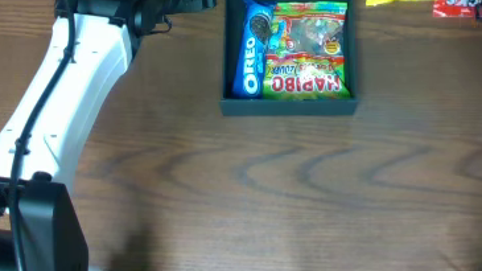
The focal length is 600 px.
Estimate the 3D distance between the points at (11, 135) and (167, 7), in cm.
28.6
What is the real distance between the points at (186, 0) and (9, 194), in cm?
35.4
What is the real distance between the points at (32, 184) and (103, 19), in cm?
18.0
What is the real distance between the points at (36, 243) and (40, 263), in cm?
1.7
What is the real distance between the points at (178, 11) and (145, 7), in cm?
15.5
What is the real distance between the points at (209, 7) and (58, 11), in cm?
23.4
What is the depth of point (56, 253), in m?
0.430
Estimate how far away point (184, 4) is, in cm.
74.3
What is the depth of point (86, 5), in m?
0.562
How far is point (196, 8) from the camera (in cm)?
74.1
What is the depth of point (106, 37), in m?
0.537
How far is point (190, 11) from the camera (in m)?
0.744
